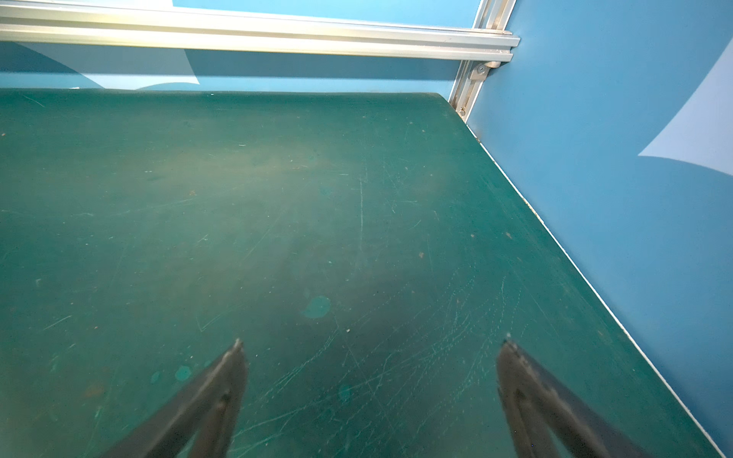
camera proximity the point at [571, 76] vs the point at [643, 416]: the point at [643, 416]
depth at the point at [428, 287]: 215mm
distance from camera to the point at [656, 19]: 220mm
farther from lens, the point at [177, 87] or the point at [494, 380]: the point at [177, 87]
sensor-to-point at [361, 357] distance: 175mm
